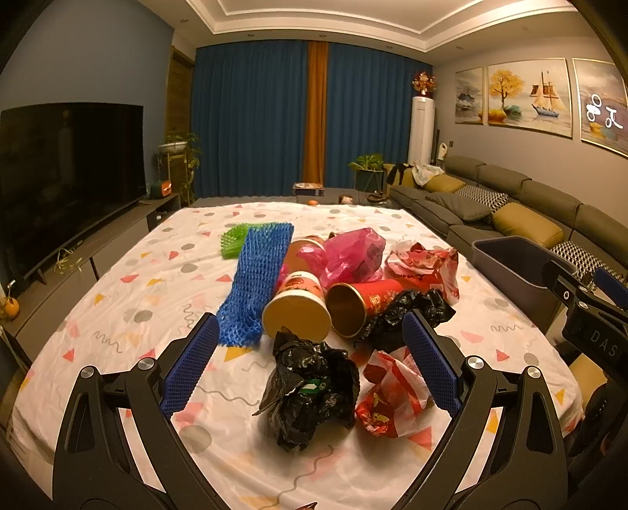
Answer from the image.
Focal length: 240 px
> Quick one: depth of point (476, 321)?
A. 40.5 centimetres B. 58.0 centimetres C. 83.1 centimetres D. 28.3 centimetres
D.
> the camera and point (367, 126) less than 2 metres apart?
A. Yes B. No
B.
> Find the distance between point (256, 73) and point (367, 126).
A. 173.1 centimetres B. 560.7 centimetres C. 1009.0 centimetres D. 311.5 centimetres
A.
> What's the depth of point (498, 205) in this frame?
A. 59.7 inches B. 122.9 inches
A.
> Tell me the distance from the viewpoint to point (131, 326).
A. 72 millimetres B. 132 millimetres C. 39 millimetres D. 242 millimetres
D.
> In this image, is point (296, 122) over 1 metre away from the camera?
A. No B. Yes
B.
